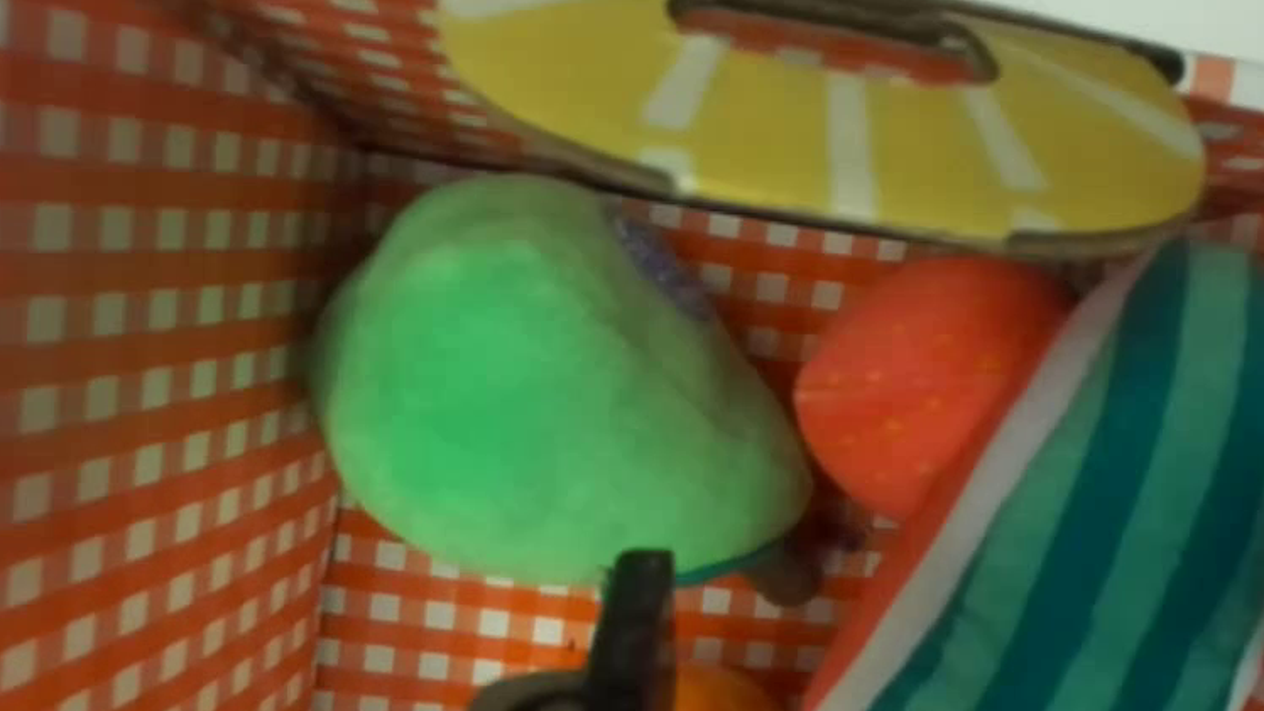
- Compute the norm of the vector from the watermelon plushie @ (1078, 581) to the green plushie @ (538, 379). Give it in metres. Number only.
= 0.079
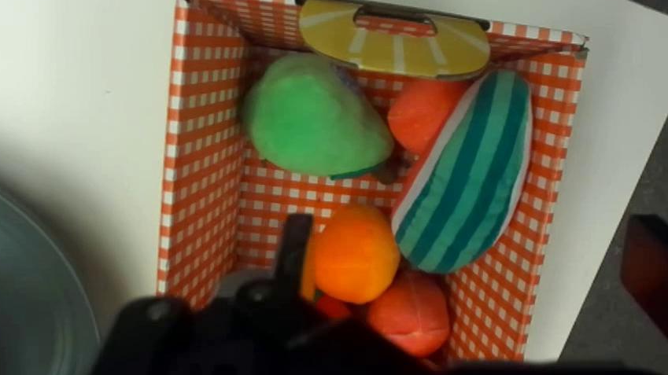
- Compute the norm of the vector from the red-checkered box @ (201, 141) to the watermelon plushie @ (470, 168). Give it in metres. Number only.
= 0.129
